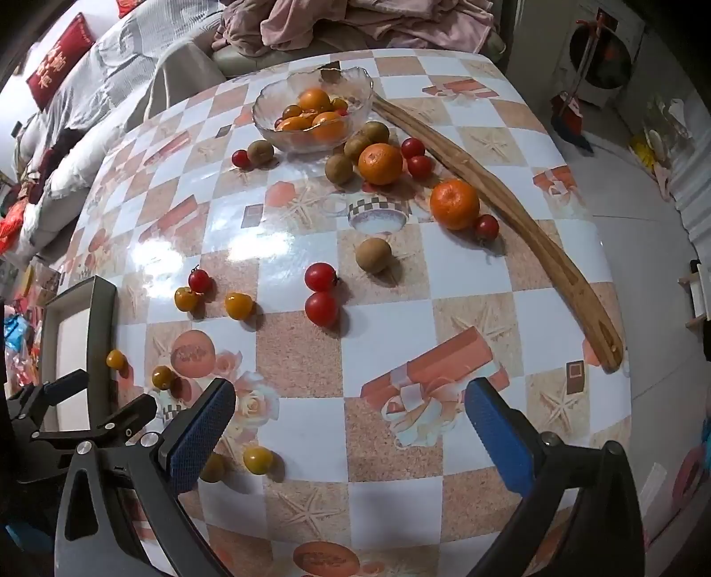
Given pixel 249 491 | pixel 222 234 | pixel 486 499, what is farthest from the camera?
pixel 222 234

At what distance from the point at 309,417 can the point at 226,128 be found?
0.360m

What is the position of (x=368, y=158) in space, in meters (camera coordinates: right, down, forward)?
(0.016, -0.117, 0.200)

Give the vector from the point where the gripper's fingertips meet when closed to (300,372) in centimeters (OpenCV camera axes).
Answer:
(-3.6, 1.3, 5.9)

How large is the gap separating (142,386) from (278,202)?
22.4 centimetres

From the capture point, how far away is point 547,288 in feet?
0.580

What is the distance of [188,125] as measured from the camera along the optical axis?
31.3cm

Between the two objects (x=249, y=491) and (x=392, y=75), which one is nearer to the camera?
(x=249, y=491)

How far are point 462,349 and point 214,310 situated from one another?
0.646 ft

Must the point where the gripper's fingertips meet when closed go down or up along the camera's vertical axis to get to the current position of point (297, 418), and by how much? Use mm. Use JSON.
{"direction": "down", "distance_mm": 45}

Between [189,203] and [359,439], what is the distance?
288 mm

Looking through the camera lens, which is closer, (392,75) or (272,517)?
(272,517)

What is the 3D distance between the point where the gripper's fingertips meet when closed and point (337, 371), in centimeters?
5.7

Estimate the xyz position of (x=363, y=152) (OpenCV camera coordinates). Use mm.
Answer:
(12, -127, 205)

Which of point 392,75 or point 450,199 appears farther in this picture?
point 392,75

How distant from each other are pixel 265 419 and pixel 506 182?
28.9 cm

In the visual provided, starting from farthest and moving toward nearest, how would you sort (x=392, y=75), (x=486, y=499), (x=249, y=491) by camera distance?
(x=392, y=75) → (x=249, y=491) → (x=486, y=499)

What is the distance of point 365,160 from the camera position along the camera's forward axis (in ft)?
0.662

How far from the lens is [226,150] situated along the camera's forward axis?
270mm

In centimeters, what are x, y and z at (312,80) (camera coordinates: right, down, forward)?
(-4.2, -25.6, 23.4)

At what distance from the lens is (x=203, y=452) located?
75 millimetres

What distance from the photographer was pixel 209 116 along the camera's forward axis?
1.012 feet

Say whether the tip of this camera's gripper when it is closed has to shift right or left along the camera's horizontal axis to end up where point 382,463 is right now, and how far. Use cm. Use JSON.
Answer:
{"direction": "right", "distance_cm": 2.2}

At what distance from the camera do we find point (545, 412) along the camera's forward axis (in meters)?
0.152

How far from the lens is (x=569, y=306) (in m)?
0.169

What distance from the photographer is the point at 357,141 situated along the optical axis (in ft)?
0.691

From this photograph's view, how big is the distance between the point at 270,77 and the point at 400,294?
1.307 feet
